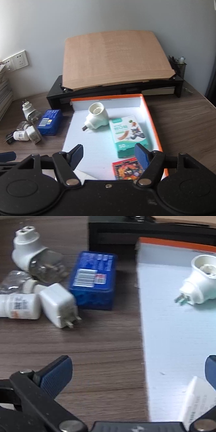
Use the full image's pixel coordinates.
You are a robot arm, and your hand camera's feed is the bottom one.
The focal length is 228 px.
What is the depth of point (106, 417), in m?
0.21
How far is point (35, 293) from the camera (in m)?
0.27
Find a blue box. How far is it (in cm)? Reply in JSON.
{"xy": [94, 280], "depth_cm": 29.6}
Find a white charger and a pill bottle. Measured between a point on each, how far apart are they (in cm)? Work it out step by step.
White charger: pixel (59, 304), depth ~ 24.8 cm
Pill bottle: pixel (18, 306), depth ~ 25.3 cm
Gap across the image ~ 5.8 cm
Depth gap = 25.3 - 24.8 = 0.5 cm
Distance = sqrt(gap across the image**2 + depth gap**2) = sqrt(5.8**2 + 0.5**2) = 5.8 cm
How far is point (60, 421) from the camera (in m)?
0.06
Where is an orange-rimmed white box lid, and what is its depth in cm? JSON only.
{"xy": [181, 342], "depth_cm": 28.2}
